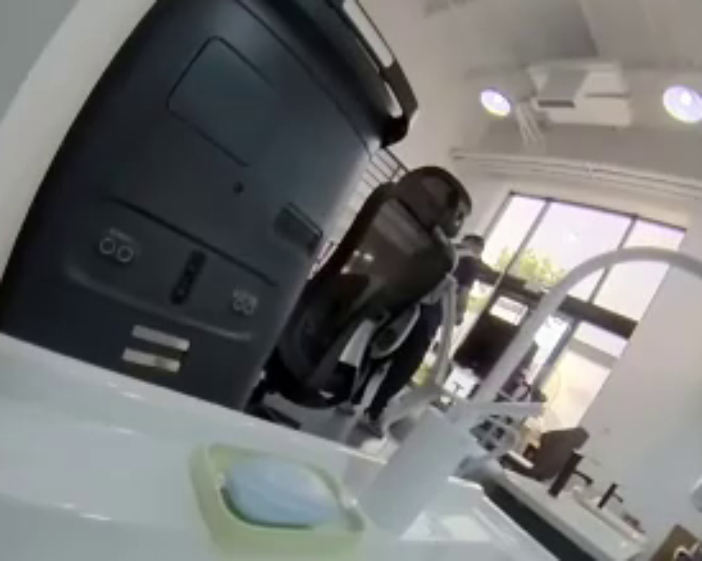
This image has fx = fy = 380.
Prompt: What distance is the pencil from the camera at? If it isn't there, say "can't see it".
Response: can't see it

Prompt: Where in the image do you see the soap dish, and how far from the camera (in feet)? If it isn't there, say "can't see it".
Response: (275, 498), 0.7 ft

